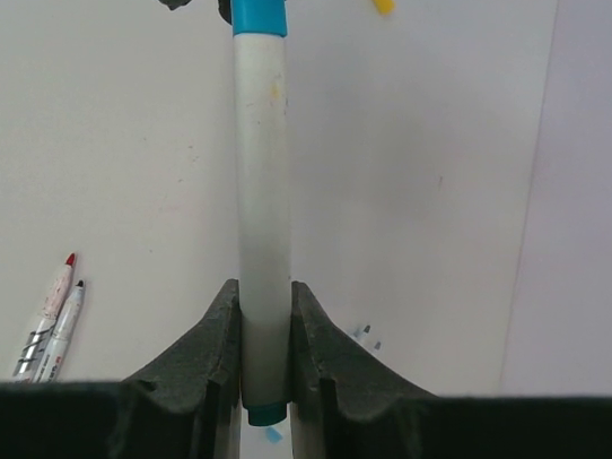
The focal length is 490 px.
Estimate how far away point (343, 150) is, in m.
0.386
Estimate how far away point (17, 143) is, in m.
0.246
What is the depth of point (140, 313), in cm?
29.3
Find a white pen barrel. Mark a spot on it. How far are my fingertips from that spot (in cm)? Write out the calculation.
Where the fingertips would meet: pixel (268, 291), depth ≈ 14.9 cm
White pen barrel: pixel (261, 157), depth ≈ 10.9 cm
Forward = object depth - fingertip depth = 10.9 - 14.9 = -4.0 cm
Right of the fingertips ≈ -0.1 cm
Down from the fingertips ≈ -3.4 cm
Straight-line distance = √(forward² + right² + down²) = √((-4.0)² + (-0.1)² + (-3.4)²) = 5.3 cm
